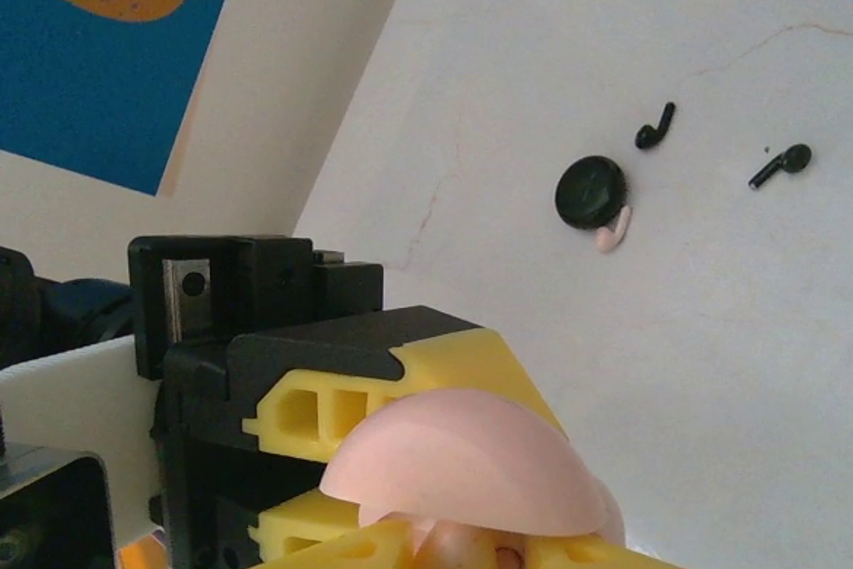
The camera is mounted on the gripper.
(1) Should a person facing the camera turn left to look at the black disc at (x=591, y=190)?
Solution: Yes
(2) Judging by the camera image, is 'the gripper is not to the left of the black earbuds at (x=651, y=134)' false or true?
Solution: False
(3) Of the two upright gridlines in a rule-of-thirds overlay, which one, left or right, is more distant from the black disc at (x=591, y=190)?
Solution: Left
